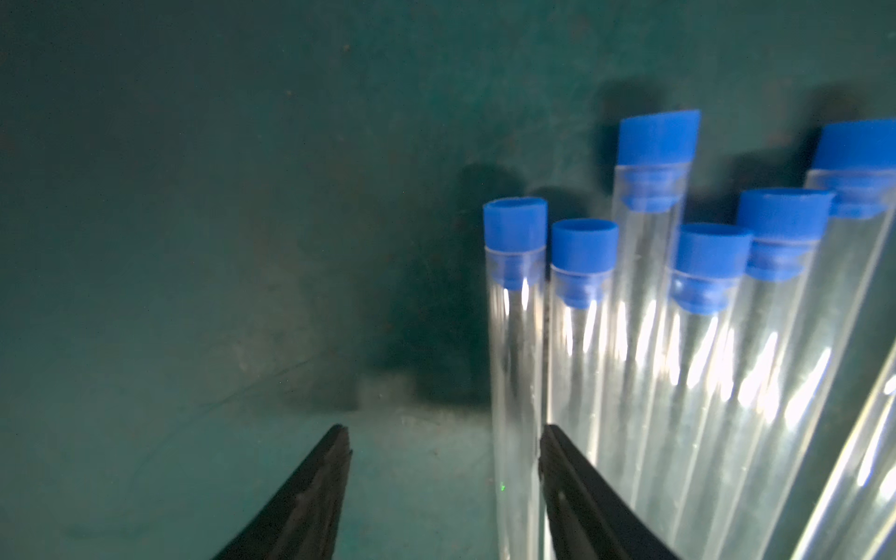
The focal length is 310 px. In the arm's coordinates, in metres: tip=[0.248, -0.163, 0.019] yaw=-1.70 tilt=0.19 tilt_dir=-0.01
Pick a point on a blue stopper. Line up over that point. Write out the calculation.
Blue stopper: at (714, 248)
Going straight down, the gripper lands at: (445, 431)
Gap right in the image: about 0.061 m
Gap up in the image: about 0.060 m
Image right, in the arm's axes = (cos(yaw), sin(yaw)) = (cos(-1.70), sin(-1.70)) = (-0.129, -0.992)
Image up, in the arm's axes = (-sin(yaw), cos(yaw)) = (0.992, -0.129)
Move = gap right * image right + gap up * image up = 0.061 * (-0.129, -0.992) + 0.060 * (0.992, -0.129) = (0.052, -0.068) m
New position = tip + move = (0.248, -0.163) + (0.052, -0.068) = (0.300, -0.231) m
Distance to move = sqrt(0.052^2 + (-0.068)^2) = 0.086 m
Lined up to begin with (within 0.02 m)? 0.086 >= 0.02, so no
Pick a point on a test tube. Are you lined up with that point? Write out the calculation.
Test tube: at (514, 218)
Going straight down, the gripper lands at: (445, 431)
Gap right in the image: about 0.017 m
Gap up in the image: about 0.066 m
Image right, in the arm's axes = (cos(yaw), sin(yaw)) = (cos(-1.70), sin(-1.70)) = (-0.129, -0.992)
Image up, in the arm's axes = (-sin(yaw), cos(yaw)) = (0.992, -0.129)
Move = gap right * image right + gap up * image up = 0.017 * (-0.129, -0.992) + 0.066 * (0.992, -0.129) = (0.063, -0.025) m
New position = tip + move = (0.248, -0.163) + (0.063, -0.025) = (0.311, -0.188) m
Distance to move = sqrt(0.063^2 + (-0.025)^2) = 0.068 m
Lined up (within 0.02 m)? 0.068 >= 0.02, so no
